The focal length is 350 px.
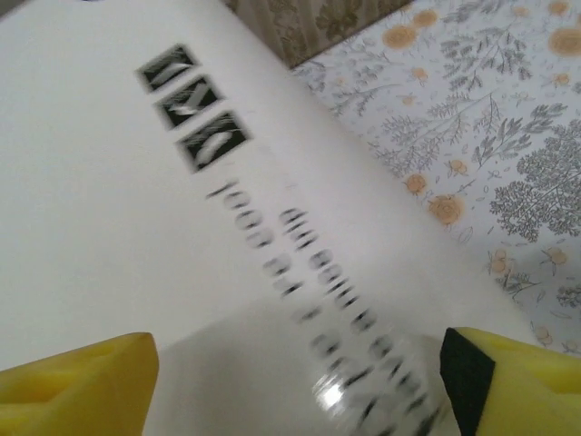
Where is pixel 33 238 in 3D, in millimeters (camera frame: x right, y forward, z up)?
(-113, 151, -9)

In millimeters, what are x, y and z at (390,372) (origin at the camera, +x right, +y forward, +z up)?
(28, 103, -45)

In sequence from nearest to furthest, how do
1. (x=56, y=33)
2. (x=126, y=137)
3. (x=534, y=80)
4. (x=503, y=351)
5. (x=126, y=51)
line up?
(x=503, y=351)
(x=126, y=137)
(x=126, y=51)
(x=56, y=33)
(x=534, y=80)

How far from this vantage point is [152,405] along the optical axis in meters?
0.114

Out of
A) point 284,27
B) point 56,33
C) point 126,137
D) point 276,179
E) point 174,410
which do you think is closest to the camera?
point 174,410

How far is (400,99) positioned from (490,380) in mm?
380

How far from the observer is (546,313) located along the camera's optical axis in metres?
0.283

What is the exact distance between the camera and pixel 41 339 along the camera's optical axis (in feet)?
0.438

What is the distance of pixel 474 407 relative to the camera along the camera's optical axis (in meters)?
0.079

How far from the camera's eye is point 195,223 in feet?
0.441

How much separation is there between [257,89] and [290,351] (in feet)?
0.350

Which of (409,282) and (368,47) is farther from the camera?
(368,47)

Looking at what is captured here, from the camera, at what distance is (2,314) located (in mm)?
142

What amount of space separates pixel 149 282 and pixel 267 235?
0.047 meters

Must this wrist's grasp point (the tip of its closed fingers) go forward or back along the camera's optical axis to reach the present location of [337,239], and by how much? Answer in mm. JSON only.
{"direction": "forward", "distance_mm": 26}

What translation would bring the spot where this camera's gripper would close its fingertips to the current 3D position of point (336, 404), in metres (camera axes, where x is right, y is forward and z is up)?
(0.011, 0.008, -0.020)

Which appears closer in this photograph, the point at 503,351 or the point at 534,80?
the point at 503,351

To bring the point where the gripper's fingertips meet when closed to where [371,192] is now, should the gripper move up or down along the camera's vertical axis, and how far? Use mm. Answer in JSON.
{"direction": "up", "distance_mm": 44}

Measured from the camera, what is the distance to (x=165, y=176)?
147 mm

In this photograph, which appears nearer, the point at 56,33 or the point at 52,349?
the point at 52,349

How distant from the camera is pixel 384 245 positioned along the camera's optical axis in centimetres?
11.8

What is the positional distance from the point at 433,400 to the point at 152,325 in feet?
0.305

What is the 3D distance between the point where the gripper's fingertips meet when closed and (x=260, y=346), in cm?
2.3

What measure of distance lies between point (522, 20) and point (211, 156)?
0.445 meters

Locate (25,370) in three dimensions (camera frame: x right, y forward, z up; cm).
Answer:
(-5.4, 7.1, -3.1)

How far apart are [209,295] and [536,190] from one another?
0.329 meters

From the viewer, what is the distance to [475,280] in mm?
116
